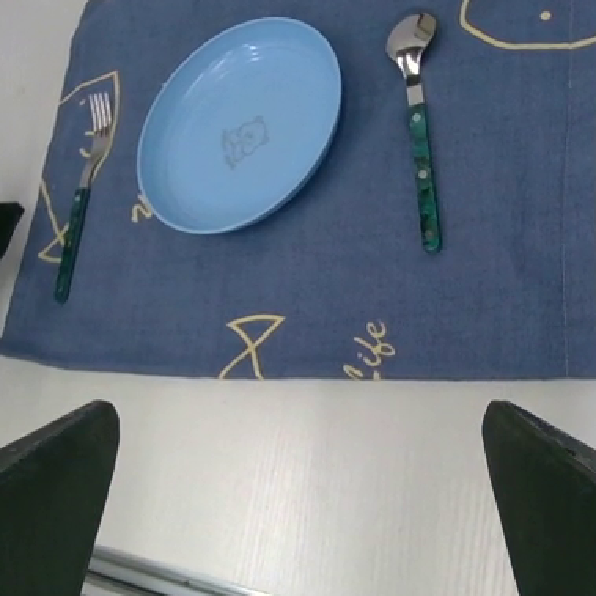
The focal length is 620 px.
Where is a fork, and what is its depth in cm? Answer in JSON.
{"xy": [99, 104], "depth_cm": 63.2}
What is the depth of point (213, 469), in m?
0.458
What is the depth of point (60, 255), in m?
0.600
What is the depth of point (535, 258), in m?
0.384
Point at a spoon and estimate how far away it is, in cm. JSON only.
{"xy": [414, 33], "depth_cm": 46.3}
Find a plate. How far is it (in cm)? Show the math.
Pixel: (239, 128)
Edges: (154, 213), (326, 41)
Span in pixels = sqrt((326 - 154)^2 + (213 - 41)^2) = 243 px
True span: about 19.8 cm
Depth = focal length * true span / span in pixels = 620 * 19.8 / 243 = 50.5 cm
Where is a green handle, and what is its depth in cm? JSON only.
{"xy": [417, 112], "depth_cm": 44.5}
